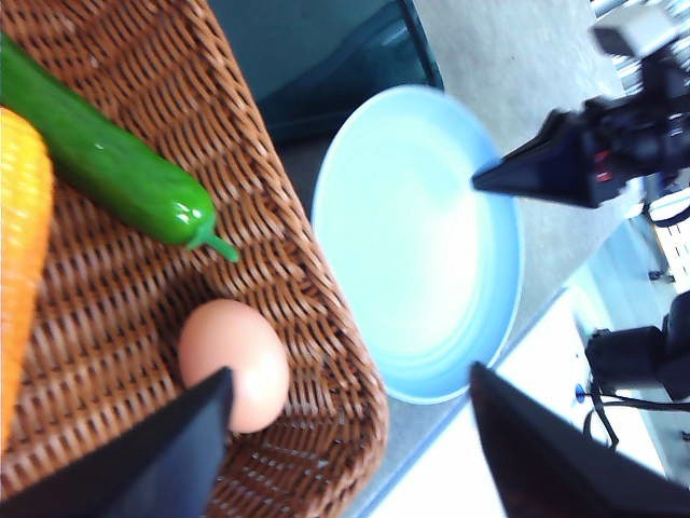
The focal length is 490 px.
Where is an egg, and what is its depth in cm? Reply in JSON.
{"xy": [226, 334], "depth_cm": 21.2}
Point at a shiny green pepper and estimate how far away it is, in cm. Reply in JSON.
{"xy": [101, 159], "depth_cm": 20.0}
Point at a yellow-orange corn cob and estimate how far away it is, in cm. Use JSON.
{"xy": [25, 162], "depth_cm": 16.5}
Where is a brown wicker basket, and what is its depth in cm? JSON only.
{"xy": [154, 64], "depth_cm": 22.7}
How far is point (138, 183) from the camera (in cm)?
20.5
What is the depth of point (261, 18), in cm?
31.8
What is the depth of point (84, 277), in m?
0.21
